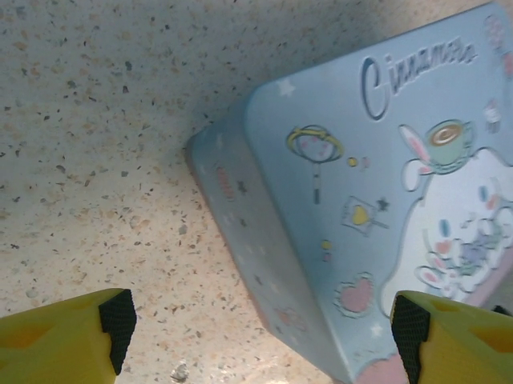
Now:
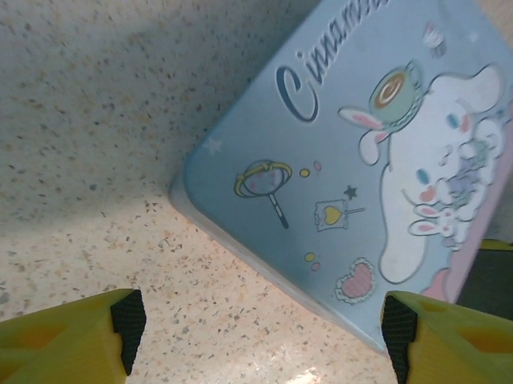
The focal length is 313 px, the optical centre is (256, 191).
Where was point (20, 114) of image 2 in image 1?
[218, 71]
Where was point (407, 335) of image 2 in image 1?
on the gripper
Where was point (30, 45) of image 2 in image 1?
[234, 15]
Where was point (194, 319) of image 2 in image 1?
hidden
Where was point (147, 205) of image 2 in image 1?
hidden
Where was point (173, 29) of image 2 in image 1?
[333, 31]
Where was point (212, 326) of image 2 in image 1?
hidden
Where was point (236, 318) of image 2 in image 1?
hidden
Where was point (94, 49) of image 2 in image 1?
[277, 31]
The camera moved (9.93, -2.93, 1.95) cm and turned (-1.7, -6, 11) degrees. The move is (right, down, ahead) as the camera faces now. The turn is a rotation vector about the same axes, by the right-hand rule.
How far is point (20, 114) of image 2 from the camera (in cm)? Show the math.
Match in image 1: (218, 71)
Lens distortion: small
Corrected for the turn = (218, 71) rotated by (1.7, 6, -11) degrees = (227, 68)
Shift in x = 227 - 20 = 207 px
Pixels from centre = 227 - 256 = -29 px
Depth = (focal length * move right - pixels from centre * move ahead) / shift = (313 * 9.93 - (-29) * 1.95) / 207 = (3108.09 - (-56.55)) / 207 = 3164.64 / 207 = 15.3 cm
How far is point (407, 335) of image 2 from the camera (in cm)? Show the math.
Match in image 1: it moves with the camera, so can't triangulate
Depth by eye ~ 7.9 cm
